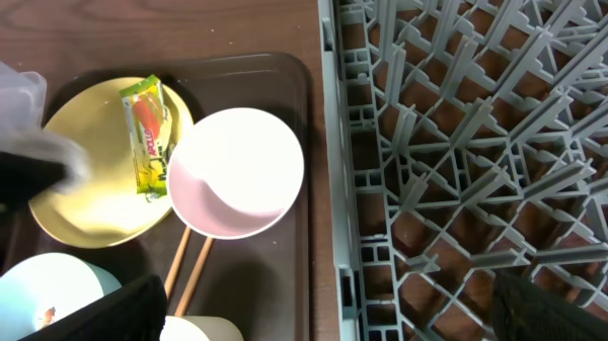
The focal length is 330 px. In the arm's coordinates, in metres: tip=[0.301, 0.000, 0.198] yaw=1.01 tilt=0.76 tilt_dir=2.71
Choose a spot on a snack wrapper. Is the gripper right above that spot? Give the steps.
Snack wrapper: at (149, 120)
Going straight down, the gripper lands at: (344, 296)
Gap right in the picture ≈ -0.207 m
Gap up in the picture ≈ 0.171 m
Picture right, in the arm's axes = (cos(yaw), sin(yaw)) = (cos(1.01), sin(1.01)) = (0.532, 0.847)
Picture up, in the arm's axes = (-sin(yaw), cos(yaw)) = (-0.847, 0.532)
Move = gap right × picture right + gap up × picture up = -0.207 × (0.532, 0.847) + 0.171 × (-0.847, 0.532) = (-0.255, -0.084) m
Goal = tip + move = (0.301, 0.000) + (-0.255, -0.084) = (0.046, -0.084) m
Distance to move = √((-0.255)² + (-0.084)²) = 0.268 m
Lined up (within 0.02 m)? 0.268 ≥ 0.02, so no
